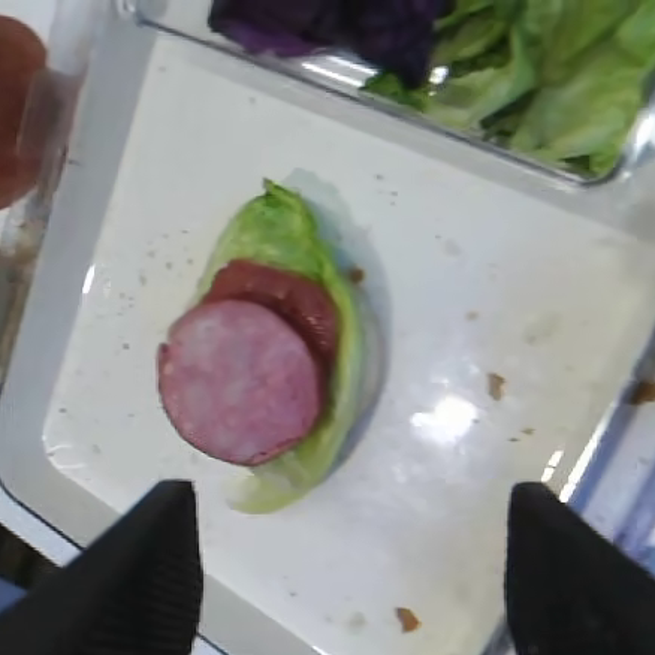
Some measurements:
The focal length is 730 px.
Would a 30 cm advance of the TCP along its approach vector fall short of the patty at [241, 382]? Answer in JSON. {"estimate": false}
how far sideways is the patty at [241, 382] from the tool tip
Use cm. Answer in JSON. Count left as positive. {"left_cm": 4.0}
